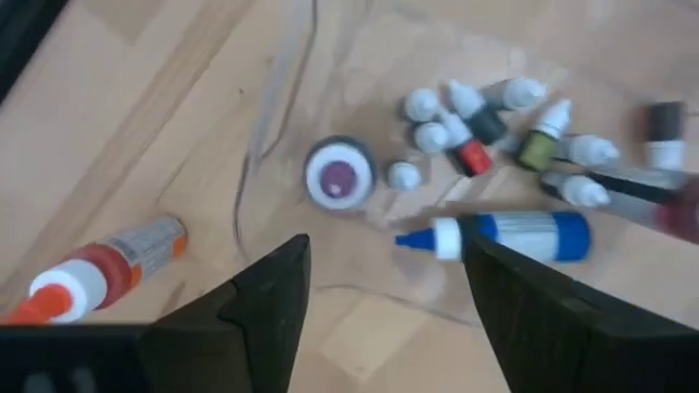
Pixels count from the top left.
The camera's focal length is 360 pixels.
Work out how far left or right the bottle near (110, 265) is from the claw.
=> 135 millimetres left
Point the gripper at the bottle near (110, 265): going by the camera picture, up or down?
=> Down
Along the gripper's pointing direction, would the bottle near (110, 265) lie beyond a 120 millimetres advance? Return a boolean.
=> False
